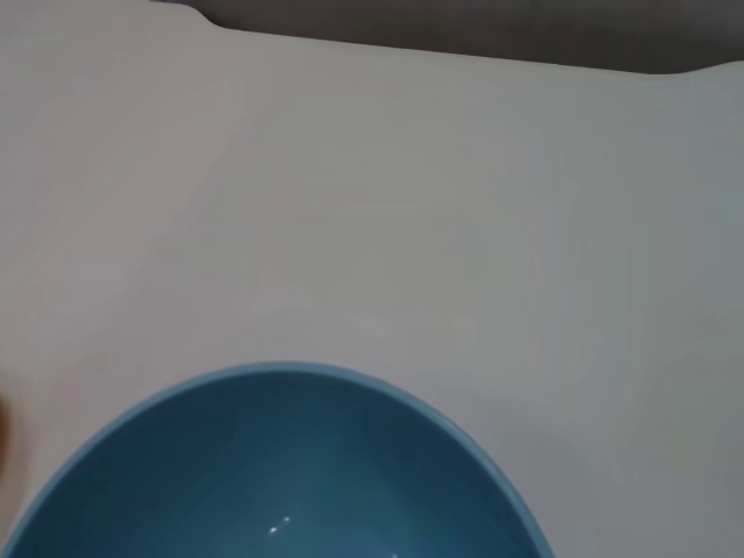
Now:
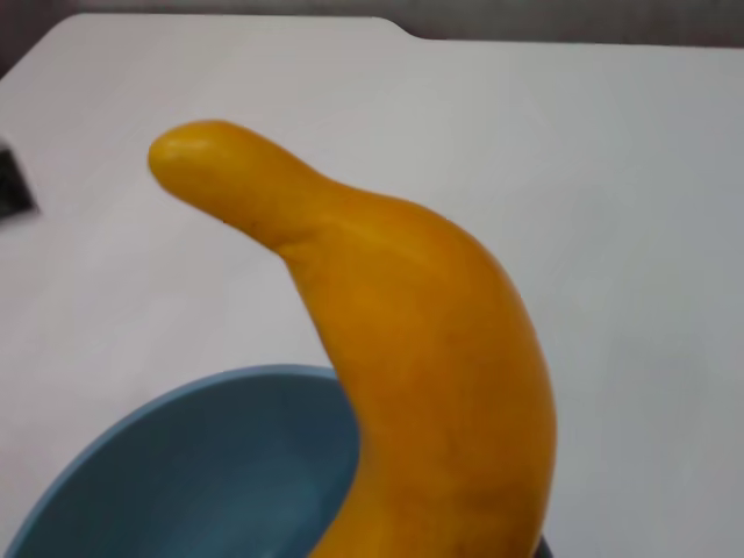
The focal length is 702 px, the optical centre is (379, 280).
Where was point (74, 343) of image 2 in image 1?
out of view
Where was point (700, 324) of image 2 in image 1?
[434, 296]
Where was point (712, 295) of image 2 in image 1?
[447, 272]
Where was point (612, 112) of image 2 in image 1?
[390, 111]
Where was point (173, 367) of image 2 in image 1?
out of view
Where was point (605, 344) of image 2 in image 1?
[353, 313]
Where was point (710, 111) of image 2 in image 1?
[471, 116]
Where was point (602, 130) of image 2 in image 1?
[379, 127]
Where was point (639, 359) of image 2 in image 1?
[380, 326]
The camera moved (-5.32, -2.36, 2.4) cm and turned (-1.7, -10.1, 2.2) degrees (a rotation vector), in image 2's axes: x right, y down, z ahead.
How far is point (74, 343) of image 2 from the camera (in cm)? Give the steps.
In image 1: out of view, so can't triangulate
Depth: about 40.7 cm
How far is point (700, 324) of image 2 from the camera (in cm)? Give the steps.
In image 1: (434, 296)
Lens distortion: small
With the camera's turn undone = (434, 296) rotated by (1.7, 10.1, -2.2) degrees = (562, 271)
Parallax in x = 562 - 700 = -138 px
Pixels from centre = 562 - 379 = 183 px
Depth = (focal length * move right - pixels from centre * move ahead) / parallax = (702 * (-5.32) - 183 * 2.4) / (-138) = (-3734.64 - 439.2) / (-138) = -4173.84 / (-138) = 30.2 cm
